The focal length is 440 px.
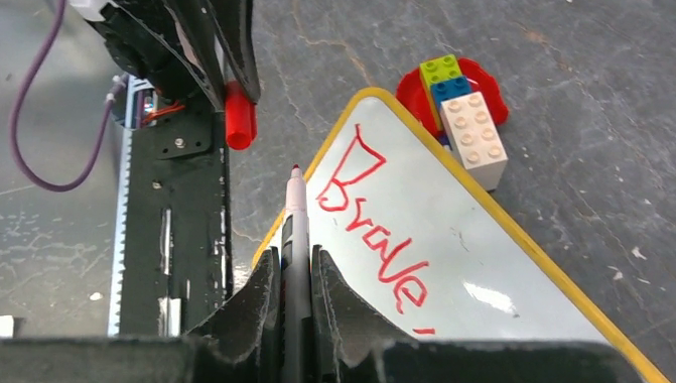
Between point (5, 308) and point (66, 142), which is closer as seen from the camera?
point (5, 308)

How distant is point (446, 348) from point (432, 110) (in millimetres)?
395

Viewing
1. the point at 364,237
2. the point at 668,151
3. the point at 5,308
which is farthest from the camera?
the point at 5,308

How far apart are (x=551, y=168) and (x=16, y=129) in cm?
63.3

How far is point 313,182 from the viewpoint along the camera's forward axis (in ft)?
1.065

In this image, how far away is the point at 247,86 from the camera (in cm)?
19.2

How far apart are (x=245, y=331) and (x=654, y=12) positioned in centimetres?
52.9

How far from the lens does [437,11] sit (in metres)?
0.496

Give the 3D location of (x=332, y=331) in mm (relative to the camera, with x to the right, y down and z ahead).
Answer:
(-1, 26, 81)

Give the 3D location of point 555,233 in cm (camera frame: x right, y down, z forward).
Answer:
(18.5, 3.6, 38.5)

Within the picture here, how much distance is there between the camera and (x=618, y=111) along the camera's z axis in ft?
1.370

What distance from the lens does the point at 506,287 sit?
0.235 meters

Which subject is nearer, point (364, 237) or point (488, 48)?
point (364, 237)

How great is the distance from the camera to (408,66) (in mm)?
475

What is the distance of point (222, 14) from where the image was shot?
15.5 cm

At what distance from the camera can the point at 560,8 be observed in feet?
1.542

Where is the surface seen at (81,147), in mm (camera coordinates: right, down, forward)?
(-316, -54, 513)

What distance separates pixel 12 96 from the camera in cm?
56.4

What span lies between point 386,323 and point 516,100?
40.4cm

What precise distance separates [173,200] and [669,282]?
45.2cm

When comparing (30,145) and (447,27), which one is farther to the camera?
(30,145)

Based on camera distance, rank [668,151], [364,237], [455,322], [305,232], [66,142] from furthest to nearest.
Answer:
[66,142] > [668,151] > [364,237] > [455,322] > [305,232]

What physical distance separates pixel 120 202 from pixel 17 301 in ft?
0.508
